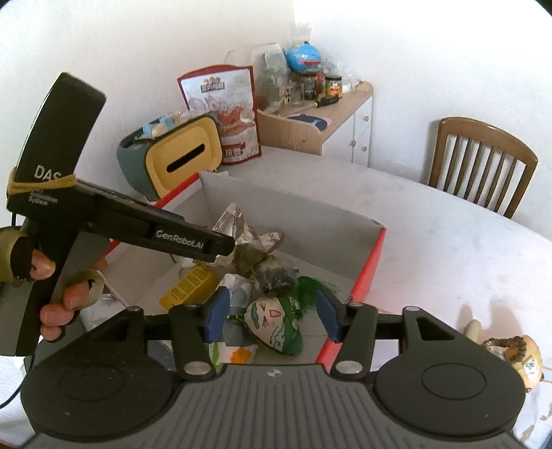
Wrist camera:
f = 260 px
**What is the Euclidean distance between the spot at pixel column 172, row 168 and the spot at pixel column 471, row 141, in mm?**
Best guess: 1010 mm.

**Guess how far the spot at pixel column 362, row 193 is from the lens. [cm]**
46.3 cm from the camera.

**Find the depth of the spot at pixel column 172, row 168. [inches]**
The camera is 17.9 in from the spot at pixel column 172, row 168.

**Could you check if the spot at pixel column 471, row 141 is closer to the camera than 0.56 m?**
no

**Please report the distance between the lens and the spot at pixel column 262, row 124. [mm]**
The spot at pixel column 262, row 124 sits about 613 mm away.

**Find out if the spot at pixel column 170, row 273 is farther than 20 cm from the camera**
yes

